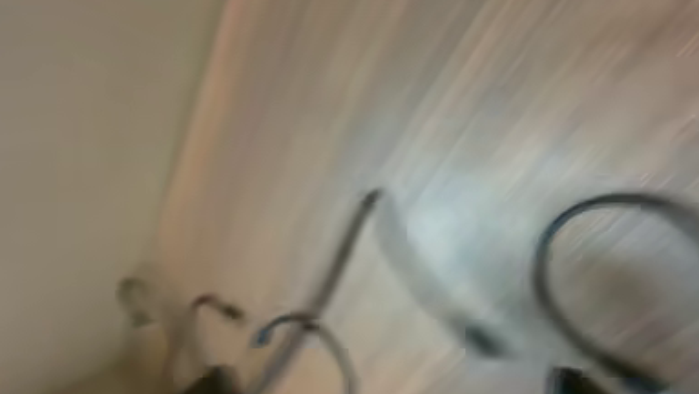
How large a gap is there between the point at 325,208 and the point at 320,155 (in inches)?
1.98

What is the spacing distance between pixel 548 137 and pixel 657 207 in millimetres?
80

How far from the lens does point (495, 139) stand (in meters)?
0.406

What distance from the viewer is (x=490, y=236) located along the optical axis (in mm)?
432

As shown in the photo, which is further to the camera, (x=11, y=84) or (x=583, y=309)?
(x=11, y=84)

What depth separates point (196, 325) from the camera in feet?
2.640

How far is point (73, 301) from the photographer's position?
821 mm

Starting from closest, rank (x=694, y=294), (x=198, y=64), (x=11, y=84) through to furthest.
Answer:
(x=694, y=294) → (x=11, y=84) → (x=198, y=64)

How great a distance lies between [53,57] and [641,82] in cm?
44.9

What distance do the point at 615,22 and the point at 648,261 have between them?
14.7cm

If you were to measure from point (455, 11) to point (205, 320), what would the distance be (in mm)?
542

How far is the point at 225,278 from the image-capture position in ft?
2.349

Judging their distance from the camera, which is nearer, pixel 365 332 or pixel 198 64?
pixel 365 332

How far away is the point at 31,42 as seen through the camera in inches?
18.89

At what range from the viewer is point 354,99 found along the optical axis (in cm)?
48.9

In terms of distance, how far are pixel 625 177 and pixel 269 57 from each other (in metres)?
0.335

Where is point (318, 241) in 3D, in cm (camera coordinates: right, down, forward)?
(-2.8, 4.2, 57.5)

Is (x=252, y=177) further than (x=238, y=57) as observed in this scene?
Yes

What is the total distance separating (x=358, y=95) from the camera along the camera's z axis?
48.4cm

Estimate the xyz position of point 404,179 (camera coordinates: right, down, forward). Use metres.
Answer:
(0.045, -0.014, 0.476)

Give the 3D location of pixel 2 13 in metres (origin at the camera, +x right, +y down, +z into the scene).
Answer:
(-0.250, -0.133, 0.446)

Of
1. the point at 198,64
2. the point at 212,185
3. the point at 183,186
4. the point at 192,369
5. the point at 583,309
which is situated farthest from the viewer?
the point at 192,369

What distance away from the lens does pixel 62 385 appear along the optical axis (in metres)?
0.987
